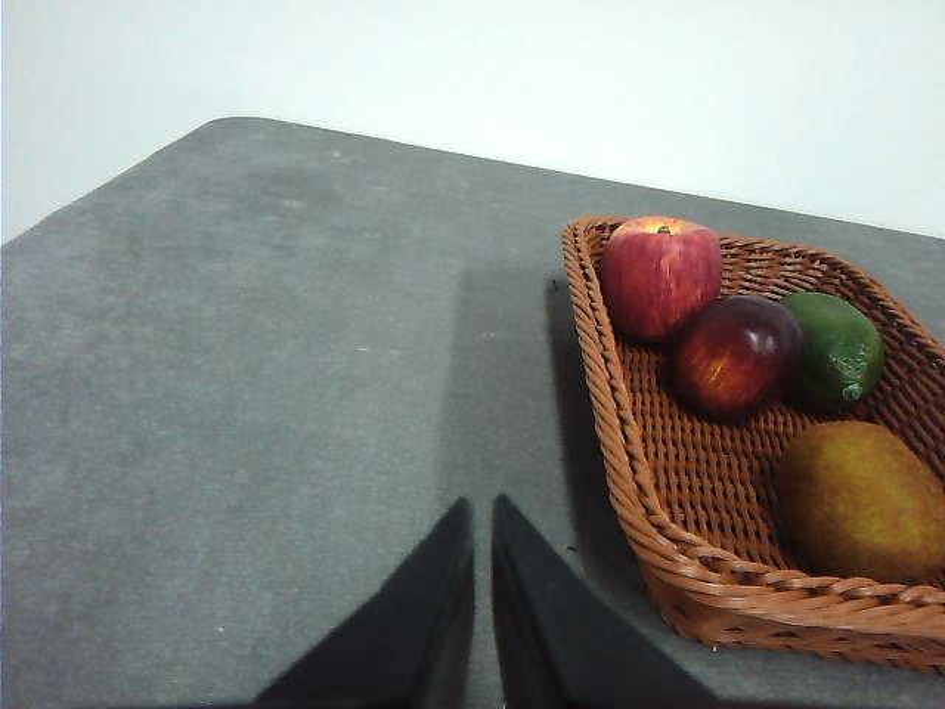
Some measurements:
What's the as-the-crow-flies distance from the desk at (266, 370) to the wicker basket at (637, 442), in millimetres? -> Around 196 mm.
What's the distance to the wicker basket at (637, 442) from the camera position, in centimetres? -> Around 23.6 cm.
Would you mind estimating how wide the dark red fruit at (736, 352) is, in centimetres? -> Around 6.9 cm.
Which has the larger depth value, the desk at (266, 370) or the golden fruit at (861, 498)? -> The desk.
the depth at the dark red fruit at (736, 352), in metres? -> Around 0.321 m.
